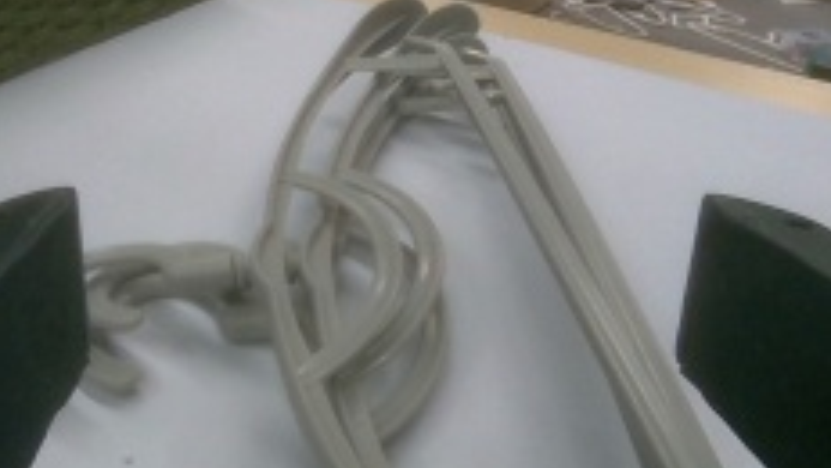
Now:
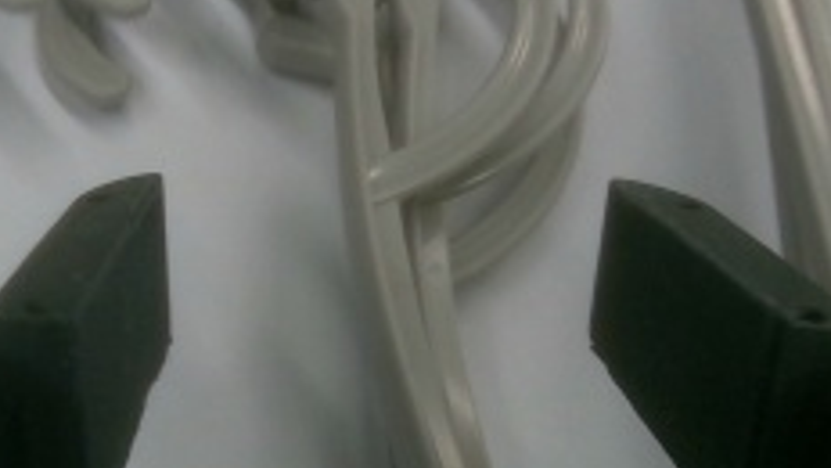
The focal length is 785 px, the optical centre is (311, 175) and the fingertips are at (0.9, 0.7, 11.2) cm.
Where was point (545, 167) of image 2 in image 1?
[425, 359]
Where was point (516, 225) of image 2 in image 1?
[413, 396]
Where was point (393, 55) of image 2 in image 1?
[309, 309]
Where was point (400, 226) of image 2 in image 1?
[326, 399]
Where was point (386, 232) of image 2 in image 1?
[317, 403]
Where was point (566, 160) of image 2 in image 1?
[440, 355]
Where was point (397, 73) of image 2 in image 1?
[313, 318]
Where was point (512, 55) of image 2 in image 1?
[378, 278]
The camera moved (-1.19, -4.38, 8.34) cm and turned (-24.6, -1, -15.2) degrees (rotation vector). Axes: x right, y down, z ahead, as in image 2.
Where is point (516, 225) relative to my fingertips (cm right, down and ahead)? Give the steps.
In image 1: (413, 396)
Lens distortion: small
Corrected for the turn = (413, 396) rotated by (24.6, 1, 15.2) degrees = (408, 77)
Shift in y = 77 − 225 = -148 px
Pixels from centre = 77 − 175 = -98 px
Depth = (focal length × move down − pixels from centre × move ahead) / shift = (785 × (-4.38) − (-98) × 8.34) / (-148) = (-3438.3 − (-817.32)) / (-148) = -2620.98 / (-148) = 17.7 cm
Right of the camera = (x − centre x) × depth / focal length = (516 − 311) × 17.7 / 785 = 4.6 cm
Down from the camera = (y − centre y) × depth / focal length = (225 − 175) × 17.7 / 785 = 1.1 cm
From the fingertips = (right, down, depth) − fingertips = (4.6, 1.1, 17.7) − (0.9, 0.7, 11.2) = (3.7, 0.4, 6.5) cm
If I closed now, would that point be between the fingertips? no
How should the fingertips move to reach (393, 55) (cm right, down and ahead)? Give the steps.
In image 1: (309, 309)
Lens distortion: small
Corrected for the turn = (309, 309) rotated by (24.6, 1, 15.2) degrees = (333, -33)
Shift in y = -33 − 55 = -88 px
Pixels from centre = -33 − 175 = -208 px
Depth = (focal length × move down − pixels from centre × move ahead) / shift = (785 × (-4.38) − (-208) × 8.34) / (-88) = (-3438.3 − (-1734.72)) / (-88) = -1703.58 / (-88) = 19.4 cm
Right of the camera = (x − centre x) × depth / focal length = (393 − 311) × 19.4 / 785 = 2.0 cm
Down from the camera = (y − centre y) × depth / focal length = (55 − 175) × 19.4 / 785 = -3.0 cm
From the fingertips = (right, down, depth) − fingertips = (2.0, -3.0, 19.4) − (0.9, 0.7, 11.2) = (1.1, -3.7, 8.2) cm
If I closed now, would that point be between the fingertips? no
